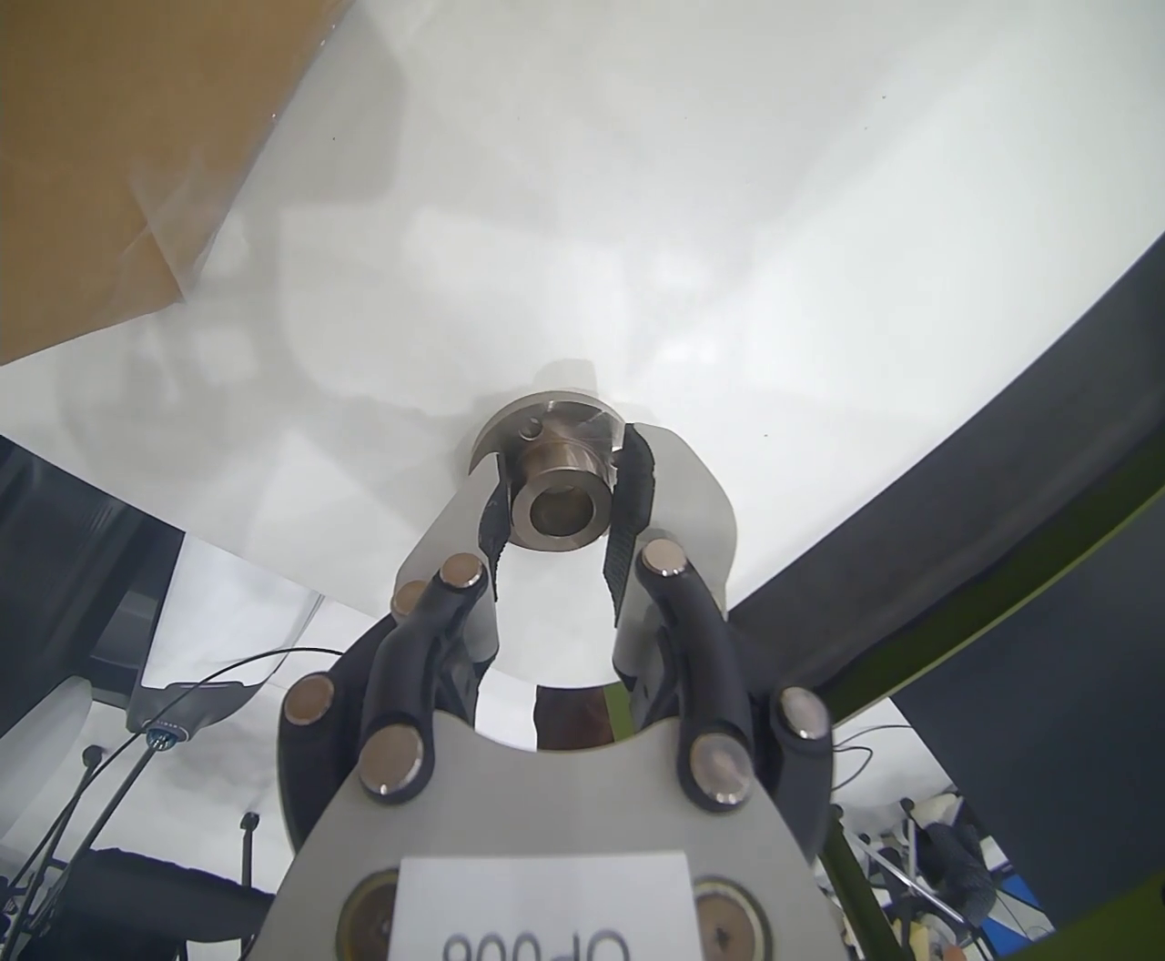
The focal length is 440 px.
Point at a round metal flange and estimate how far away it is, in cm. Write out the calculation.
Pixel: (556, 441)
Opposite edges: (531, 548), (554, 391)
Span in pixels = √((554 - 531)² + (548 - 391)²) = 159 px
Real span ≈ 4.7 cm
Distance = focal length × real span / span in pixels = 440 × 4.7 / 159 = 13.0 cm
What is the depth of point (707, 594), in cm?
8.0
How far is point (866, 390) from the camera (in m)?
0.14
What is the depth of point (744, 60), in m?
0.10
